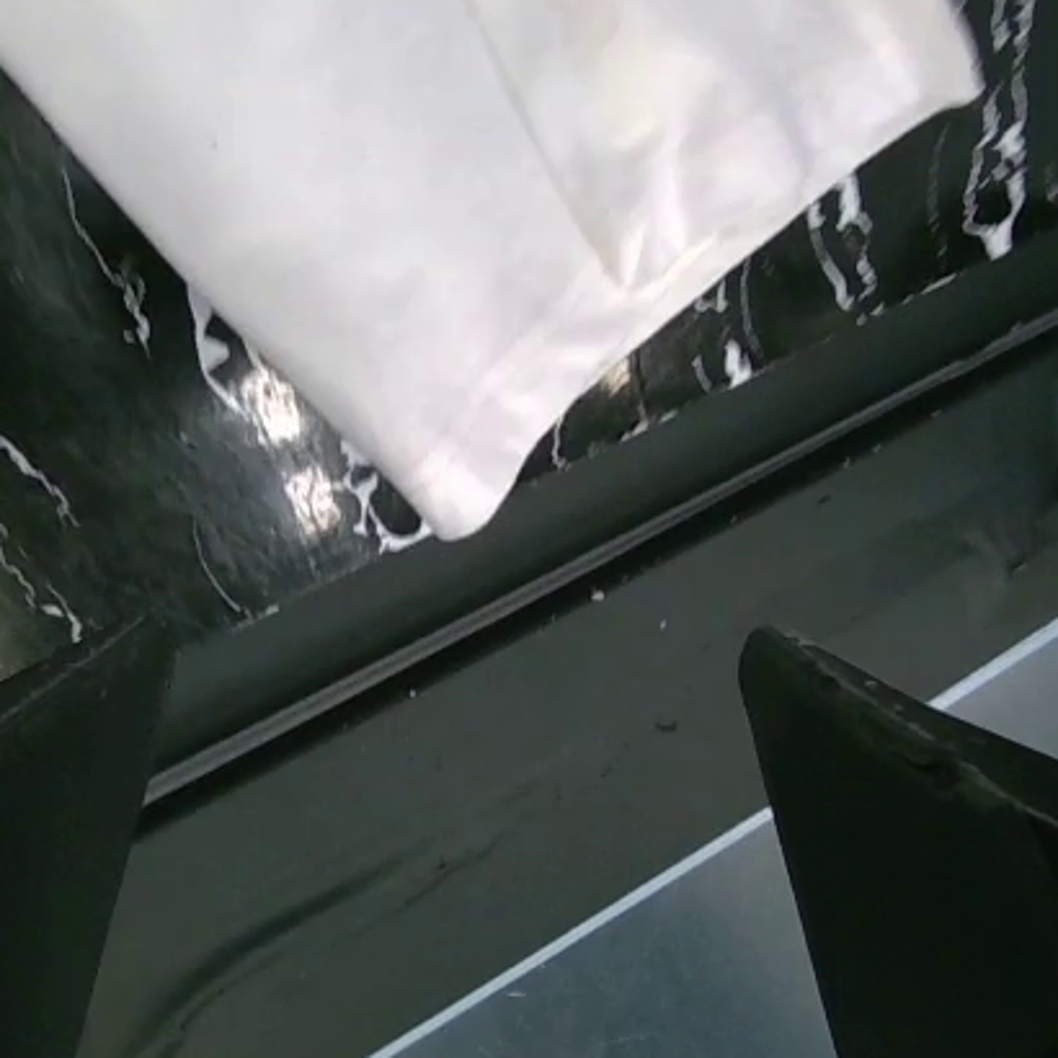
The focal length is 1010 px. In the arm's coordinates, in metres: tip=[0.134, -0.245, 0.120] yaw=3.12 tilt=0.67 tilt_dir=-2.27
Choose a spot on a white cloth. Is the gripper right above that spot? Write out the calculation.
White cloth: pixel (450, 140)
Spot straight below the gripper: (261, 458)
Gap right in the image ≈ 0.045 m
Gap up in the image ≈ 0.071 m
Image right, in the arm's axes = (cos(yaw), sin(yaw)) = (cos(3.12), sin(3.12)) = (-1.000, 0.022)
Image up, in the arm's axes = (-sin(yaw), cos(yaw)) = (-0.022, -1.000)
Move = gap right · image right + gap up · image up = 0.045 · (-1.000, 0.022) + 0.071 · (-0.022, -1.000) = (-0.047, -0.070) m
Target = tip + move = (0.134, -0.245) + (-0.047, -0.070) = (0.087, -0.315) m
Distance to move = √((-0.047)² + (-0.070)²) = 0.084 m
Lined up (within 0.02 m)? 0.084 ≥ 0.02, so no
